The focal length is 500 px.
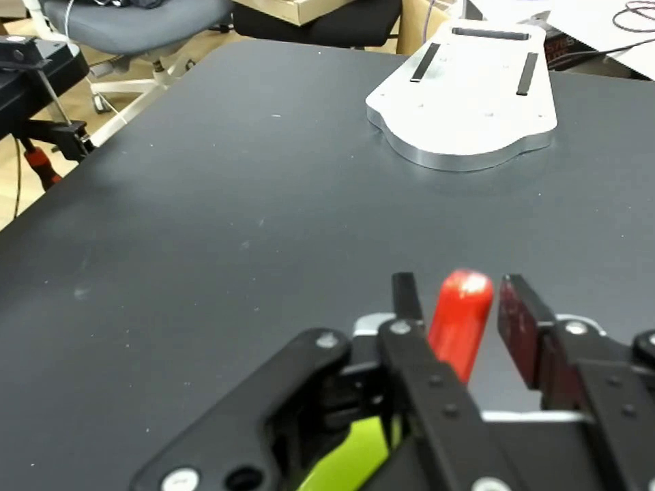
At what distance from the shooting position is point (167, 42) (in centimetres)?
157.5

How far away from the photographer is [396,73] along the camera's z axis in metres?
0.551

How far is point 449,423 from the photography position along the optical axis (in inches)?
3.30

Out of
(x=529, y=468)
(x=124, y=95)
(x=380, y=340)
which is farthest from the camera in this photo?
(x=124, y=95)

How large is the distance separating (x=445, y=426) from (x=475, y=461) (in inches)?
0.41

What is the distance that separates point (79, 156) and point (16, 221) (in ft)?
0.432

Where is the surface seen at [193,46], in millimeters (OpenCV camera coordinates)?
(-556, -834, 2162)

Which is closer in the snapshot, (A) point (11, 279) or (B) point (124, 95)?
(A) point (11, 279)

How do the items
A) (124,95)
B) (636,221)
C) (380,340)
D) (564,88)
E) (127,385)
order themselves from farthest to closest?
1. (124,95)
2. (564,88)
3. (636,221)
4. (127,385)
5. (380,340)

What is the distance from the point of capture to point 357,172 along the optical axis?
46.8cm

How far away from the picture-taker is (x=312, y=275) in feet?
1.265

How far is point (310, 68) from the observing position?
0.620m

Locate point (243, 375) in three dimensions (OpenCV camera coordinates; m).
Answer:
(-0.054, 0.085, 0.333)

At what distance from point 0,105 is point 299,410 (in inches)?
21.23

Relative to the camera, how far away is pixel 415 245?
395 millimetres

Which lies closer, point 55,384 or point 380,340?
point 380,340

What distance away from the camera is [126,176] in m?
0.501

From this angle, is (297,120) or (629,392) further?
(297,120)

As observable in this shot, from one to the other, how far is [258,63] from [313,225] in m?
0.316

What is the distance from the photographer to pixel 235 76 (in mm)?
624

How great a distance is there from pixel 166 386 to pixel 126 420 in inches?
1.14

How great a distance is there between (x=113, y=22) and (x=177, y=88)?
1086 millimetres

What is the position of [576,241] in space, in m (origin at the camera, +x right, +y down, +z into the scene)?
(0.197, -0.003, 0.380)
